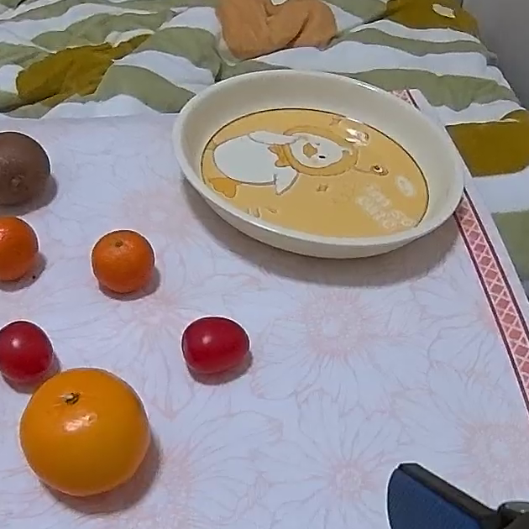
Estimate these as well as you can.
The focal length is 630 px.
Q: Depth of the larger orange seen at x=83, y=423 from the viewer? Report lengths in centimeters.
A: 26.1cm
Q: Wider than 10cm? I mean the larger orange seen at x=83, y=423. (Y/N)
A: N
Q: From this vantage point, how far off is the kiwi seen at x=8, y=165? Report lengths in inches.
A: 15.3in
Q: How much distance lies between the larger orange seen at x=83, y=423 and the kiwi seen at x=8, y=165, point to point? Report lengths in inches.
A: 8.1in
